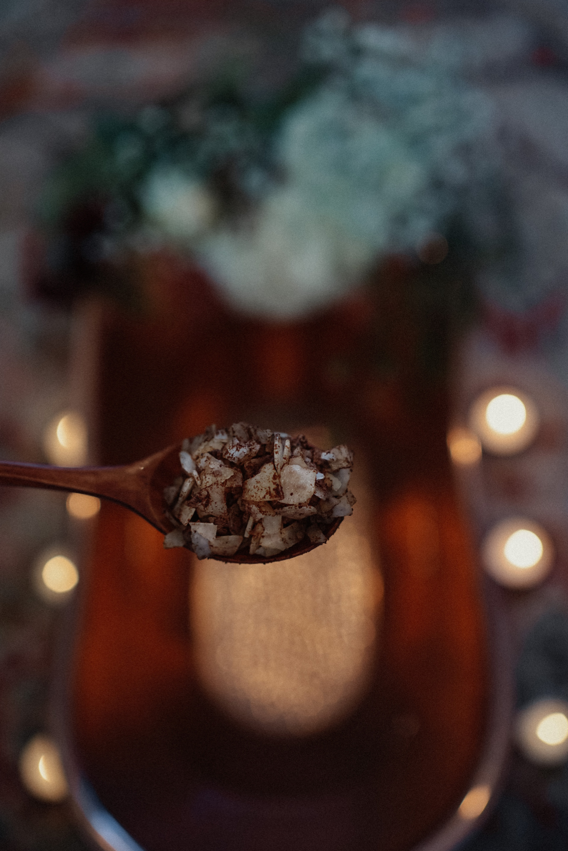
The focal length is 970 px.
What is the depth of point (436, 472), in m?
0.389
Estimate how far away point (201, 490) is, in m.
0.265
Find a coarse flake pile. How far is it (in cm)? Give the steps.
Position in the image: (255, 493)
Endpoints: (167, 503), (347, 481)
Apparent size = sqrt((347 - 167)^2 + (503 - 481)^2) = 181 px
Real size: about 5.0 cm
Depth = focal length * real size / apparent size = 970 * 5.0 / 181 = 26.8 cm
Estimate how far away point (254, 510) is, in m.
0.265
